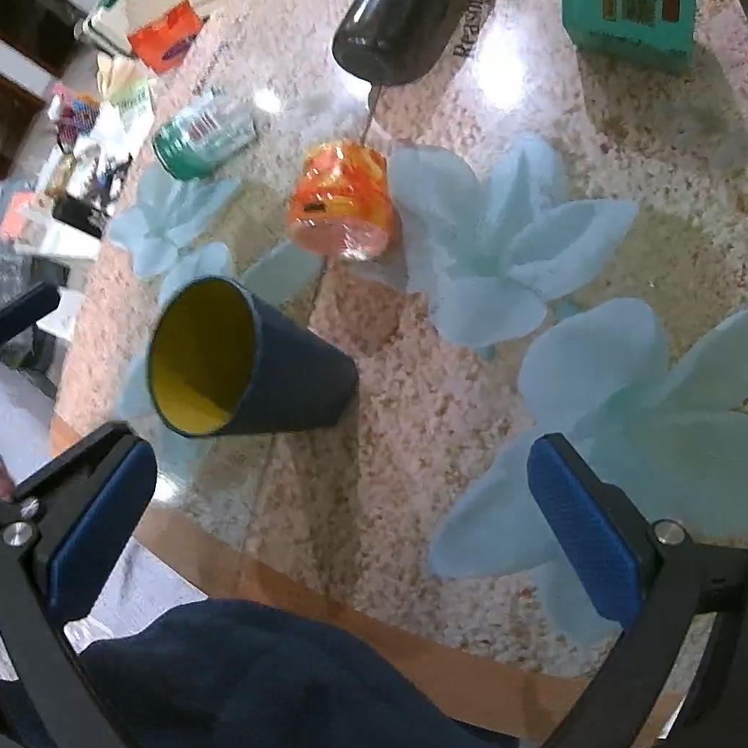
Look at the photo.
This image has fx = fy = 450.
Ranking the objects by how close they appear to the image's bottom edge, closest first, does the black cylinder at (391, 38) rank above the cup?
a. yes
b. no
b
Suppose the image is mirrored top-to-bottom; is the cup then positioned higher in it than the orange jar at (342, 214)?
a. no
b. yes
b
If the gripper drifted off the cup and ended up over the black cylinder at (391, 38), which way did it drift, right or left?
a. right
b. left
a
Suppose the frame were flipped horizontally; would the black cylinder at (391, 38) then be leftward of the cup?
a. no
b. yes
b
